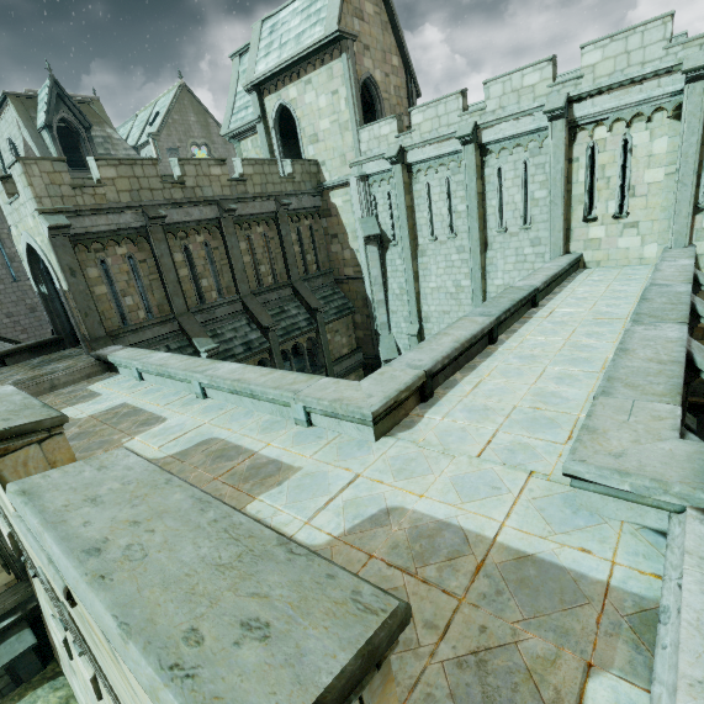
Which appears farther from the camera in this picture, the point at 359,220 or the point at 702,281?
the point at 359,220

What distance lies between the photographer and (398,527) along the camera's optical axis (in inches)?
159

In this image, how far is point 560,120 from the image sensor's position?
1392cm

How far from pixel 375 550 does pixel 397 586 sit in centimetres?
48

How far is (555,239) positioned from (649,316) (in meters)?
8.96

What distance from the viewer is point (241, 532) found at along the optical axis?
1.74 metres

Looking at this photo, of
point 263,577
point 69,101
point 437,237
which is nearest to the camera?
point 263,577

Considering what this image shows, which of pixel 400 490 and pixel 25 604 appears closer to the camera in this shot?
pixel 400 490

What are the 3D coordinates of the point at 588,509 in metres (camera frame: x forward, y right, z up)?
(3.86, 2.35, -1.57)

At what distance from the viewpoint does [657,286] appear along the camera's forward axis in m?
9.05

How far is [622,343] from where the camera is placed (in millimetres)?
6280

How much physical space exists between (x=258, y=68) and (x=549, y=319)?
20366 mm

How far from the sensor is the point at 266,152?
74.7 feet

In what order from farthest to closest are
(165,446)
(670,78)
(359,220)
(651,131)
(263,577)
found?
(359,220)
(651,131)
(670,78)
(165,446)
(263,577)

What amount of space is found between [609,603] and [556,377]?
440cm

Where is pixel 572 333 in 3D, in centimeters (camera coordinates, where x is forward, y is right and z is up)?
(873, 486, 39)

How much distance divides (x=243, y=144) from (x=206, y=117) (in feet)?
114

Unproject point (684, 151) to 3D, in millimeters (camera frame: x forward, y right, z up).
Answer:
(12240, 10078, 6055)

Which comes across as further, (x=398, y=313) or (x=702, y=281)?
(x=398, y=313)

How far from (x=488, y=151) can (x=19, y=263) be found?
3200 centimetres

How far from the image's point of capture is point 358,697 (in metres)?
1.15

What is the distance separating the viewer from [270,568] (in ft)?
4.90

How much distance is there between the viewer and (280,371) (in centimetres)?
765
